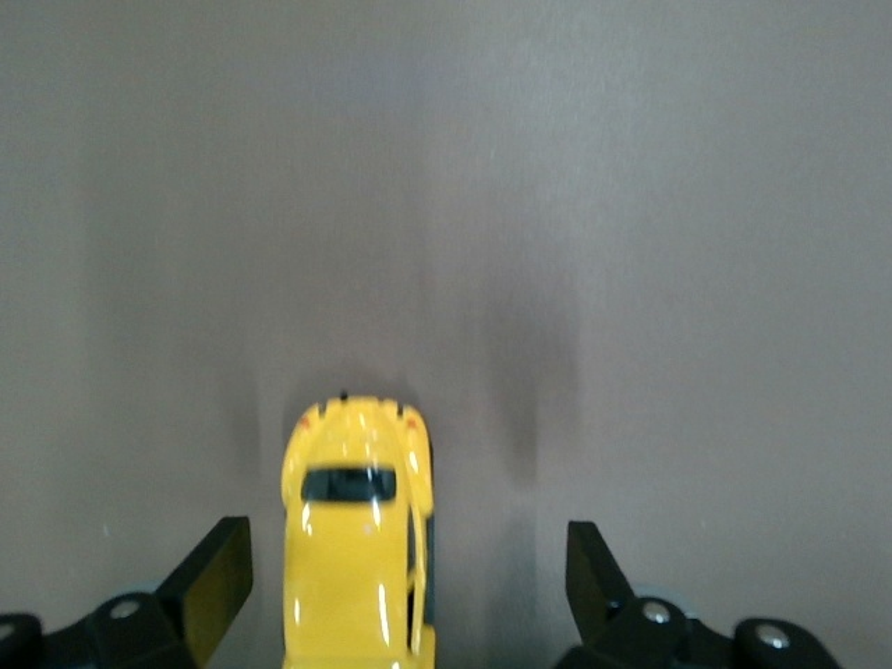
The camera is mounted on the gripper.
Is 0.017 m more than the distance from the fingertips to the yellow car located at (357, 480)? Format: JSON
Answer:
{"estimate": false}
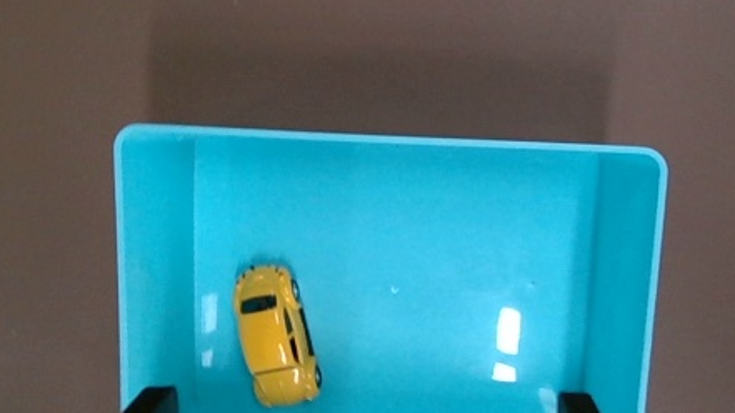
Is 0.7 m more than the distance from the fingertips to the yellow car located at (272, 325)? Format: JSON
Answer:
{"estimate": true}
